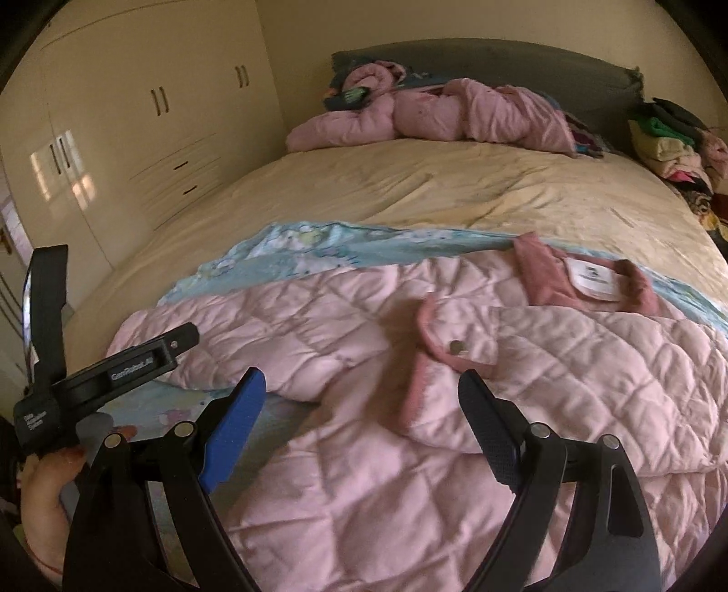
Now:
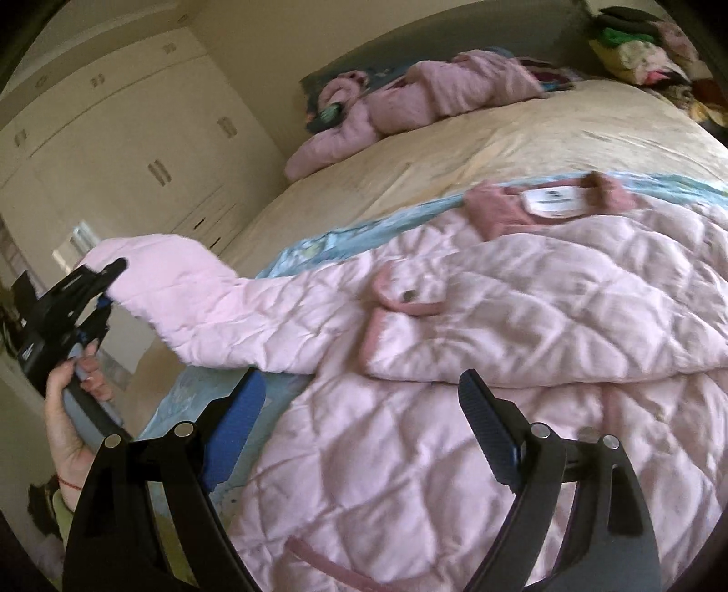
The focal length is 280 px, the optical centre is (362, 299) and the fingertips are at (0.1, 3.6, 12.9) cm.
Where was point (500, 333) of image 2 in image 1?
[553, 417]
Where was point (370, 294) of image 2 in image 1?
[407, 328]
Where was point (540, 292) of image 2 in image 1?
[591, 382]
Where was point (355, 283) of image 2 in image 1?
[376, 302]
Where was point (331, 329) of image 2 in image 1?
[343, 357]
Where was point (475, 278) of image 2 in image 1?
[533, 349]
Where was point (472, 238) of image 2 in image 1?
[517, 294]
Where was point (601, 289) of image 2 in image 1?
[636, 391]
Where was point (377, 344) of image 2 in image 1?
[422, 403]
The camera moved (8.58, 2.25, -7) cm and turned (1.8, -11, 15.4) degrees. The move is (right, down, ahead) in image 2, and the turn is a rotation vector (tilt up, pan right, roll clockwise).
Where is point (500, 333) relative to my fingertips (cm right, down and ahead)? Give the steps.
Same point in image 1: (553, 417)
Lens distortion: too large to triangulate
Depth ≈ 19.8 cm
Right of the camera ≈ 10.7 cm
Down from the camera ≈ 2.6 cm
Offset = (right, down, depth) - fingertips = (10.7, 2.6, 19.8) - (0.1, 3.6, 12.9) = (10.6, -1.0, 6.9) cm
Between the fingers? no
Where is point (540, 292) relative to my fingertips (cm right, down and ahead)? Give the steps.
Same point in image 1: (591, 382)
Lens distortion: too large to triangulate
Depth ≈ 19.4 cm
Right of the camera ≈ 14.4 cm
Down from the camera ≈ -0.6 cm
Offset = (right, down, depth) - fingertips = (14.4, -0.6, 19.4) - (0.1, 3.6, 12.9) = (14.3, -4.2, 6.5) cm
Between the fingers? no
